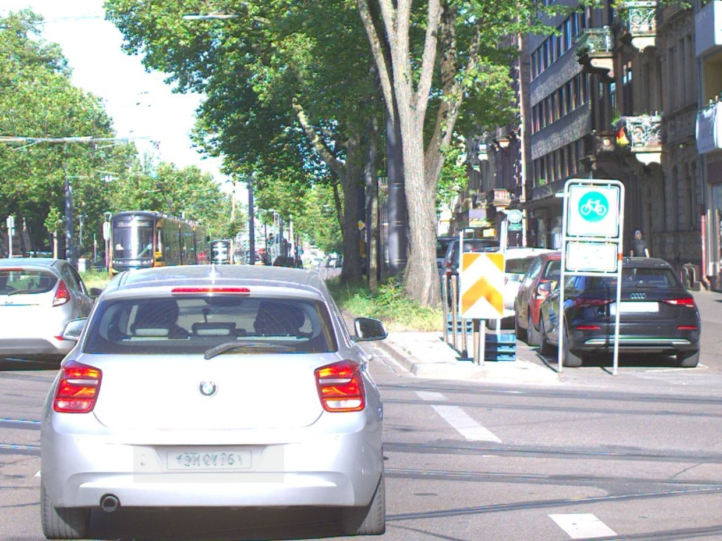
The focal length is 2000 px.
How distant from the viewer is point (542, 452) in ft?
48.7

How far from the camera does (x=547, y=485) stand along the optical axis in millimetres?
12669

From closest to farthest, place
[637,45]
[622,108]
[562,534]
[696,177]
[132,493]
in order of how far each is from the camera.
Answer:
[132,493] → [562,534] → [696,177] → [637,45] → [622,108]

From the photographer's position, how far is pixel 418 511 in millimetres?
11511

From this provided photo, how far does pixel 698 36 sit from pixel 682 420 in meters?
44.9

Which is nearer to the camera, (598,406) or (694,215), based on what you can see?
(598,406)

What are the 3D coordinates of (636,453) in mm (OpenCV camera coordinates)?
(2013, 1330, 14644)

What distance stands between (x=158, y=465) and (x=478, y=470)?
16.0 ft

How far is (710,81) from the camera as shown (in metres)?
59.8

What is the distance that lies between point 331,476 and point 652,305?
1667 centimetres

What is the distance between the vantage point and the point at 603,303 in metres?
25.8

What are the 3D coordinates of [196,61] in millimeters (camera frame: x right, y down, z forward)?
(-5901, -7451, 71404)

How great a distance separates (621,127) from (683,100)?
15.2m

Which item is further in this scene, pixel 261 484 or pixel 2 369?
pixel 2 369

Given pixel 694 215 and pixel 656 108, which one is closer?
pixel 694 215

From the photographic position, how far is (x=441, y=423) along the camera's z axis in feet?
56.6

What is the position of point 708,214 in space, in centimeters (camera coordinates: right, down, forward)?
(1062, -168, 6112)

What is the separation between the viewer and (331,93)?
61.7 m

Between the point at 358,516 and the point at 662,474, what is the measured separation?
4194mm

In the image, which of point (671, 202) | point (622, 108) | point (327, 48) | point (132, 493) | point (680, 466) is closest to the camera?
point (132, 493)

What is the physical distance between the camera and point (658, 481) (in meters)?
12.8

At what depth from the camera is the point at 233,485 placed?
9.29m

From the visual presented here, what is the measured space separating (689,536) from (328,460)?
7.19 ft
